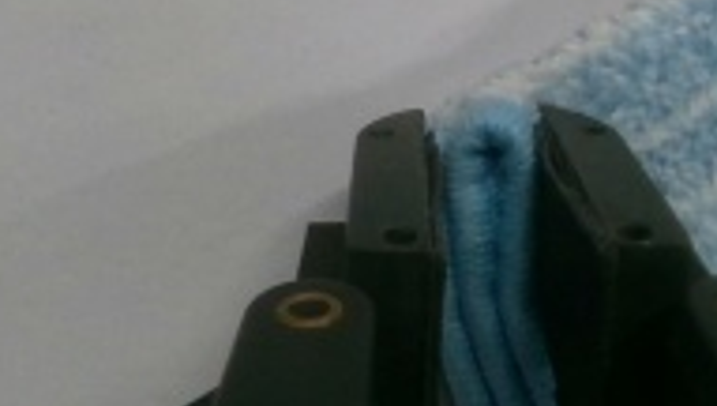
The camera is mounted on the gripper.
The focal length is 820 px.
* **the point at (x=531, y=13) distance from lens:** 13.0 centimetres
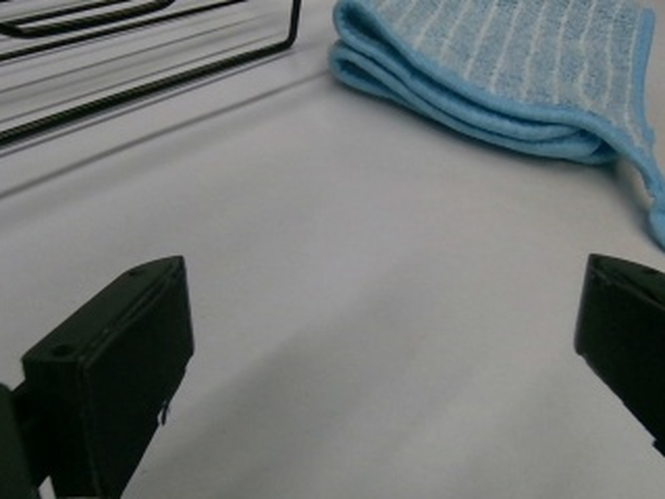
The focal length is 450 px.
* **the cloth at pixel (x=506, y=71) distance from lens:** 21.4 centimetres
